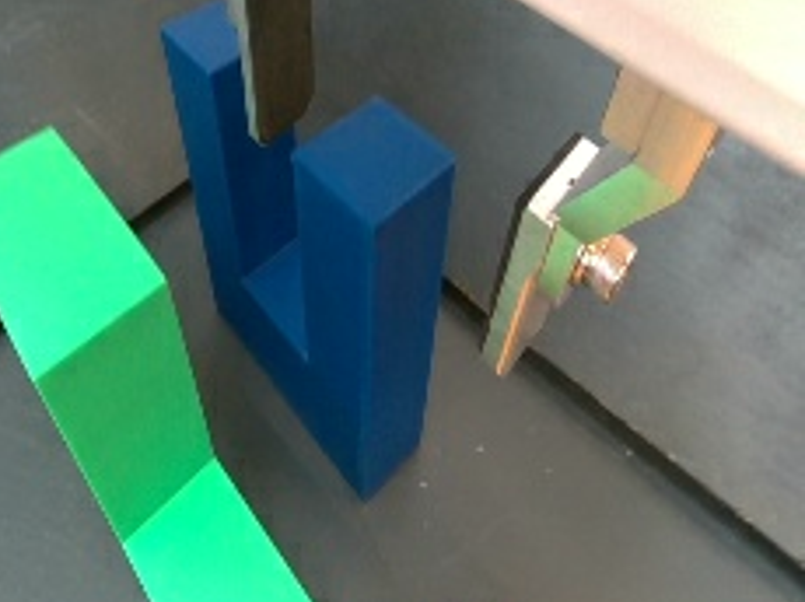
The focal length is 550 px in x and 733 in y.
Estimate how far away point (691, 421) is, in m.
0.195
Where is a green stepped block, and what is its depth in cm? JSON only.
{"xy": [89, 313], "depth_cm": 11.3}
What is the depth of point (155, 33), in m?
0.277
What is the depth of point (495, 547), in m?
0.192
